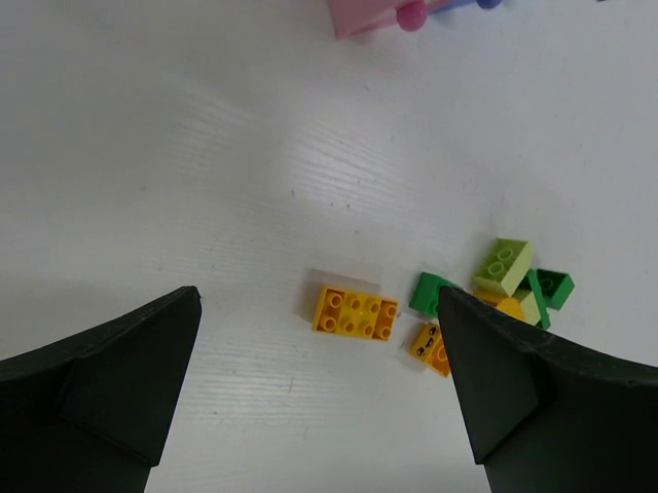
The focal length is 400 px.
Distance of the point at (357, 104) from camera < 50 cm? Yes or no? yes
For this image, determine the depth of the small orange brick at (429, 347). Close to 31.6 cm.
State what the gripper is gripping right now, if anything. Nothing, it looks empty.
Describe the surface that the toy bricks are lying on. They are on a smooth, pale grey or whitish surface, like a tabletop.
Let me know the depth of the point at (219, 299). Somewhere near 25.1 cm.
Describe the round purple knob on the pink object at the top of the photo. The round knob on the pink object is pink, not purple.
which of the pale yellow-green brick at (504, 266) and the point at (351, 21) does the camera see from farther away The pale yellow-green brick at (504, 266) lies farther out.
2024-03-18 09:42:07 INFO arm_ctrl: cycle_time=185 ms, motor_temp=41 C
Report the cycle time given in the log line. 185 ms
